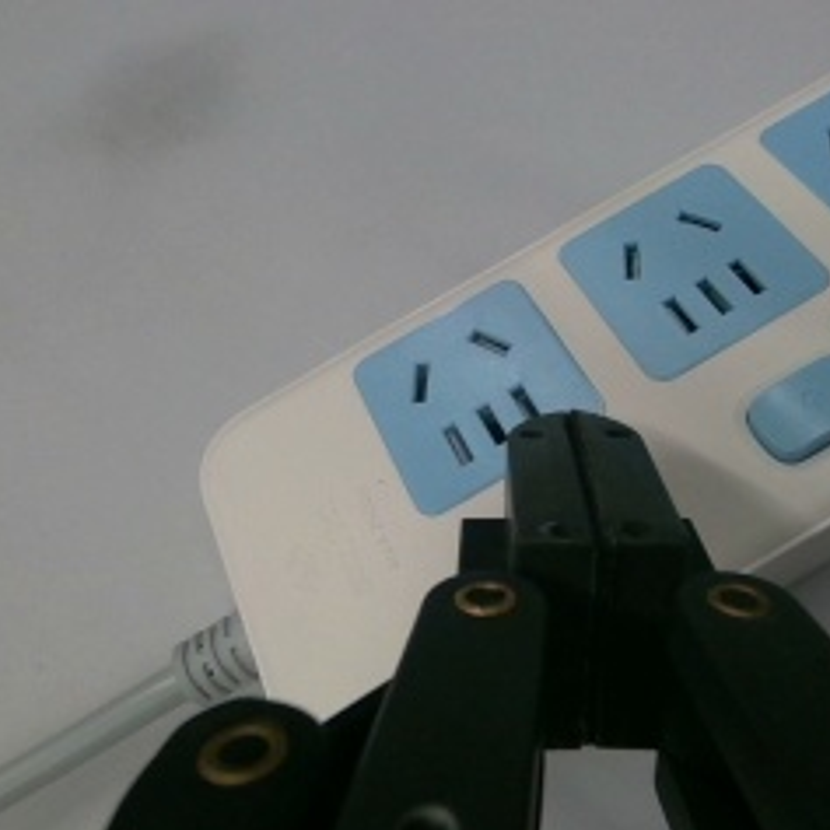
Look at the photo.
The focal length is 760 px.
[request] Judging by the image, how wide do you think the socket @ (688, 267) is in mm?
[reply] Approximately 33 millimeters.
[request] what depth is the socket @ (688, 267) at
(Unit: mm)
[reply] About 127 millimeters from the camera.
